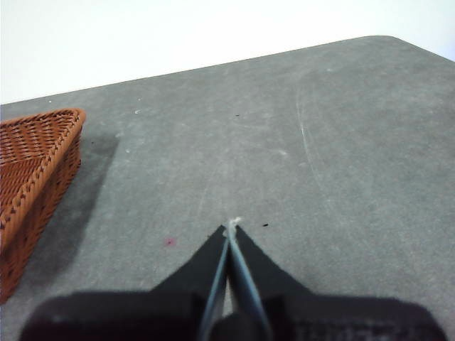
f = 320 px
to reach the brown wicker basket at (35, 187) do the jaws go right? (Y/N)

N

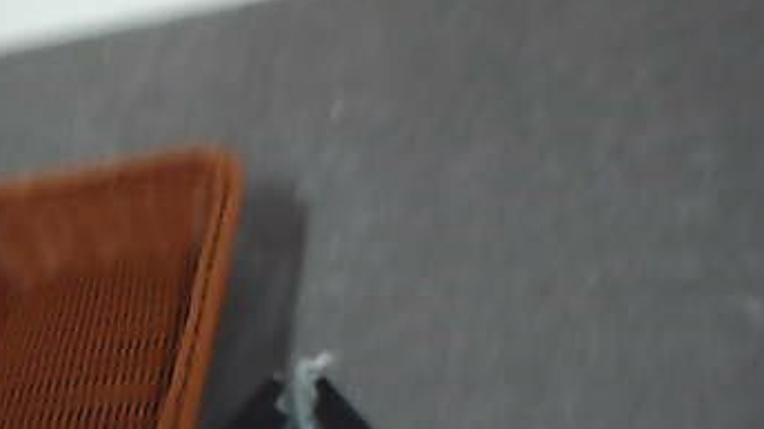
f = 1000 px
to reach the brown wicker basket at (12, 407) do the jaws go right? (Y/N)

N

